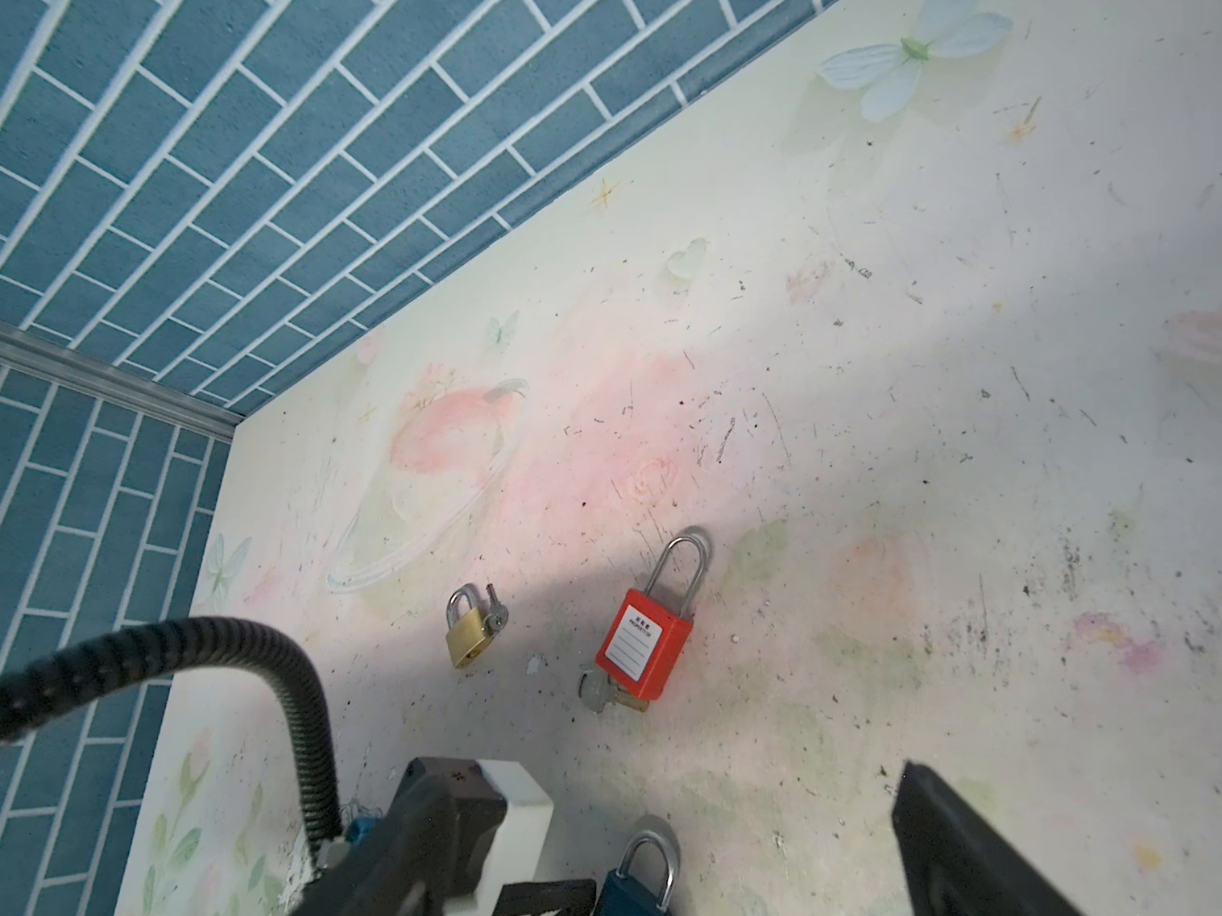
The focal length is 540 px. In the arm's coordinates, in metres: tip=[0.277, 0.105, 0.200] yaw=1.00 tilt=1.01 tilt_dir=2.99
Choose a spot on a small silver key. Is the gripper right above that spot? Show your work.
Small silver key: pixel (494, 619)
Spot straight below the gripper: (892, 764)
Offset right in the image ≈ -0.257 m
Offset up in the image ≈ 0.084 m
Image right, in the arm's axes = (cos(yaw), sin(yaw)) = (cos(1.00), sin(1.00)) = (0.540, 0.841)
Image up, in the arm's axes = (-sin(yaw), cos(yaw)) = (-0.841, 0.540)
Move = offset right × image right + offset up × image up = -0.257 × (0.540, 0.841) + 0.084 × (-0.841, 0.540) = (-0.209, -0.171) m
Goal = tip + move = (0.277, 0.105) + (-0.209, -0.171) = (0.068, -0.066) m
Distance to move = √((-0.209)² + (-0.171)²) = 0.270 m
Lined up (within 0.02 m)? 0.270 ≥ 0.02, so no
